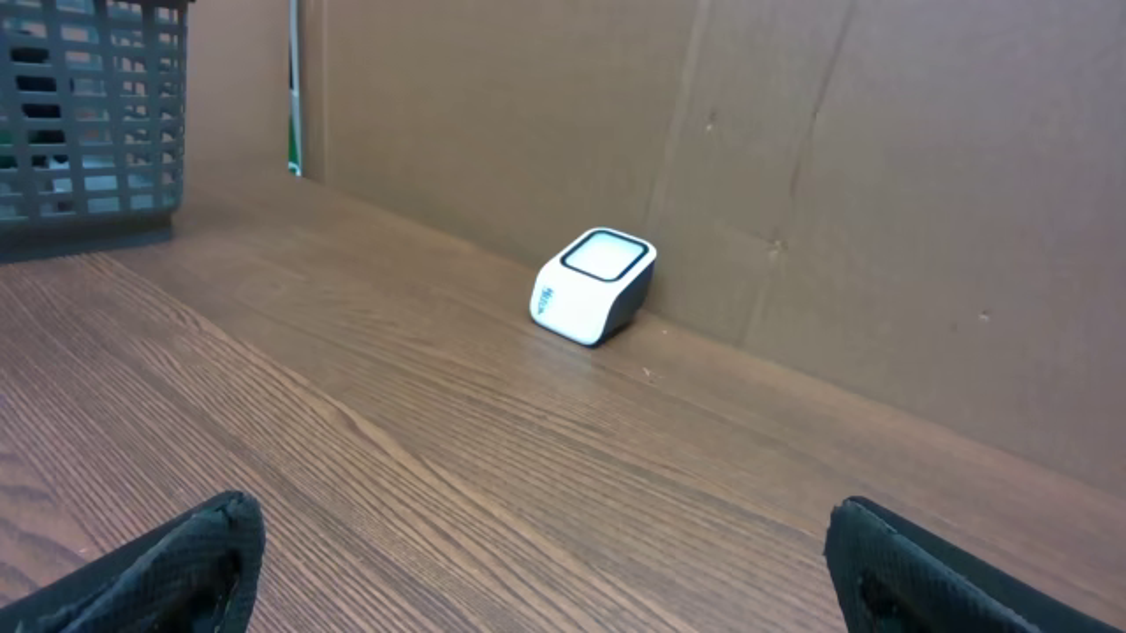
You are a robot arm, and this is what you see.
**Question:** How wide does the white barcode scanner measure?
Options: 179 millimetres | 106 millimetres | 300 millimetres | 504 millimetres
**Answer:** 106 millimetres

